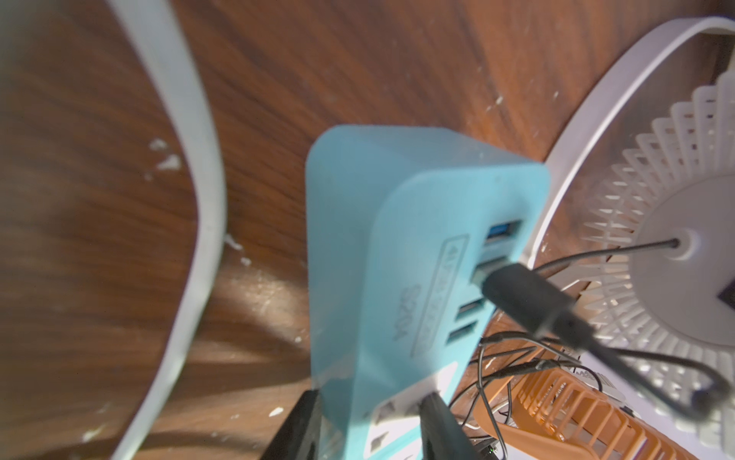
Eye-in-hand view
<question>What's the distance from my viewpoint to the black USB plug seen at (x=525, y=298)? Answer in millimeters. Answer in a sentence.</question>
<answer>Relative to the camera, the black USB plug seen at (x=525, y=298) sits at a depth of 62 mm.</answer>
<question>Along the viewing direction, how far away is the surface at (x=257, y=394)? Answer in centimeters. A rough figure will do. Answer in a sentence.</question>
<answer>Along the camera's viewing axis, the surface at (x=257, y=394) is 9 cm out.</answer>
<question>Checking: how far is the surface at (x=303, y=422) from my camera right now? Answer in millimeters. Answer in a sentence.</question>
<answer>Measured from the camera, the surface at (x=303, y=422) is 73 mm away.</answer>
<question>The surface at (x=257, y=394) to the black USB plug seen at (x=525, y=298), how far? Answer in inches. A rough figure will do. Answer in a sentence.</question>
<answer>The direct distance between the surface at (x=257, y=394) and the black USB plug seen at (x=525, y=298) works out to 4 in.</answer>
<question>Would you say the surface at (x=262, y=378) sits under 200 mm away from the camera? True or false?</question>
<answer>true</answer>
